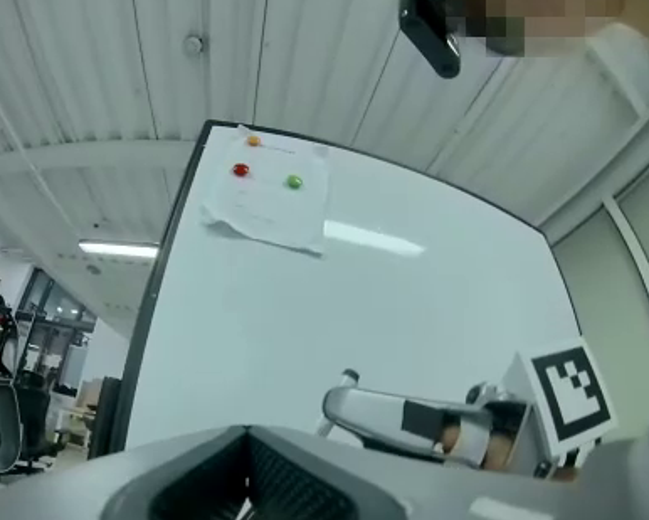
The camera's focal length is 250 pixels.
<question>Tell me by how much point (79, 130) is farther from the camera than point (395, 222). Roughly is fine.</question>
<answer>Approximately 76 centimetres.</answer>
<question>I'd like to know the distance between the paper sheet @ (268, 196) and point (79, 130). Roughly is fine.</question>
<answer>Approximately 205 centimetres.</answer>
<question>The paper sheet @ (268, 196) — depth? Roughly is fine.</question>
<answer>Approximately 43 centimetres.</answer>
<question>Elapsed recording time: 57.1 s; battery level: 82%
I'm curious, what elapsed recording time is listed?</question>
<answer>The listed elapsed recording time is 57.1 s.</answer>
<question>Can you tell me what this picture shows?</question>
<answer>It shows a large whiteboard with a sheet of paper pinned to it by coloured round magnets, seen from below under a pale ceiling, with grey device parts and a black-and-white square marker in the foreground.</answer>
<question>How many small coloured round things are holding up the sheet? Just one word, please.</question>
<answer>Three</answer>
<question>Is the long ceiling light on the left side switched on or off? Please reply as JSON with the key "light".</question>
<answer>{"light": "on"}</answer>
